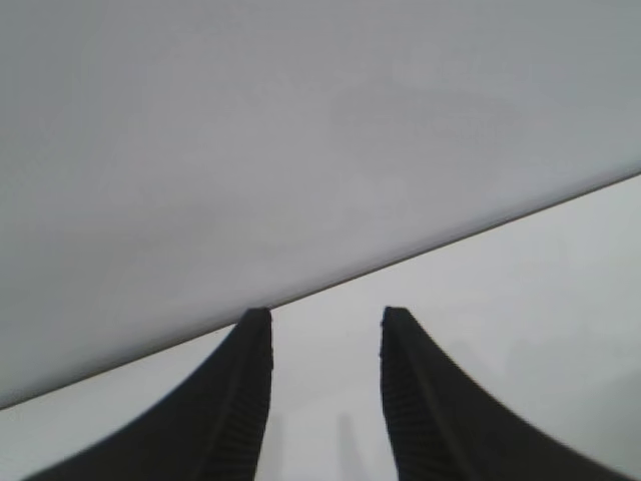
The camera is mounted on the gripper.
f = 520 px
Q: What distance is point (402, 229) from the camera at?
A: Somewhere near 29.8 cm.
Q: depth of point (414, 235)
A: Roughly 30.8 cm from the viewpoint.
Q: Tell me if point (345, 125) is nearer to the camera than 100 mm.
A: no
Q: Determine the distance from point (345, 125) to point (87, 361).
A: It comes to 19.7 cm.
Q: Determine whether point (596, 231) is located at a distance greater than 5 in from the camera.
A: yes
